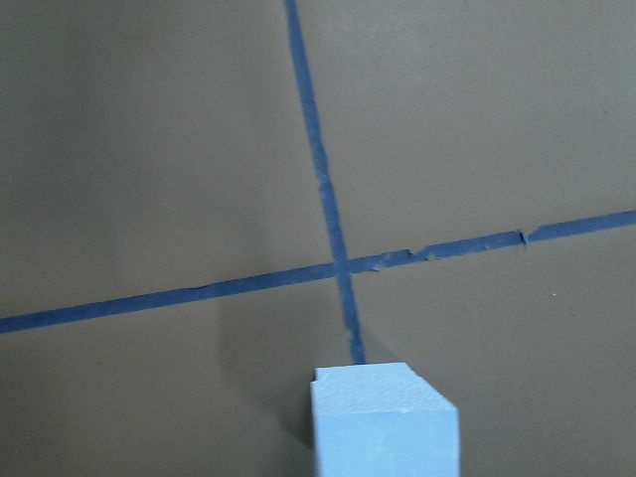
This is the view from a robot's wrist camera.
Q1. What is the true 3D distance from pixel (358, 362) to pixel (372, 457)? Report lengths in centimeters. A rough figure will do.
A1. 10

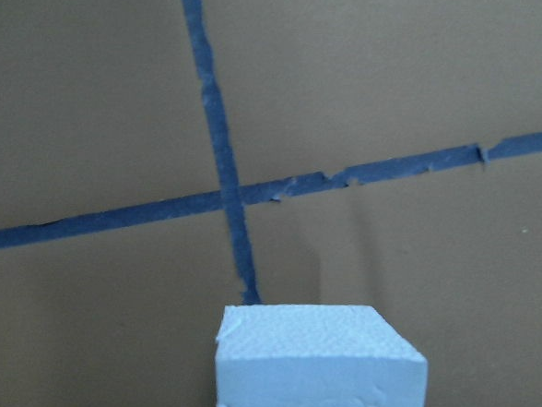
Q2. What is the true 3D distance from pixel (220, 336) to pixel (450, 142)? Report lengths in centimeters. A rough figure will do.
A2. 15

